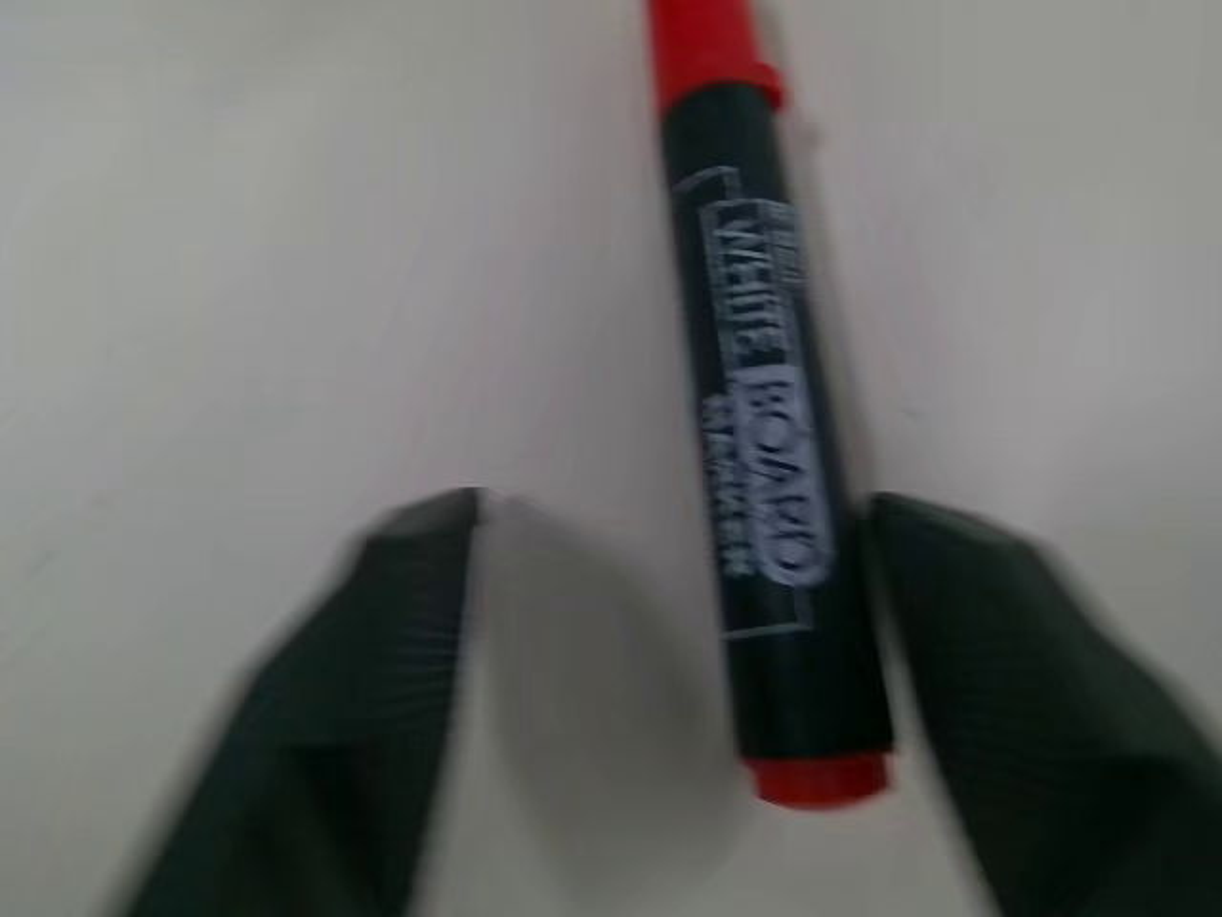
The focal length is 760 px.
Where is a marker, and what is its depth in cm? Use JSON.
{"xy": [766, 411], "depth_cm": 9.1}
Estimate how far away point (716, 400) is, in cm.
9.5
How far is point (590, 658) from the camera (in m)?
0.10
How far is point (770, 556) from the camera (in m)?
0.09
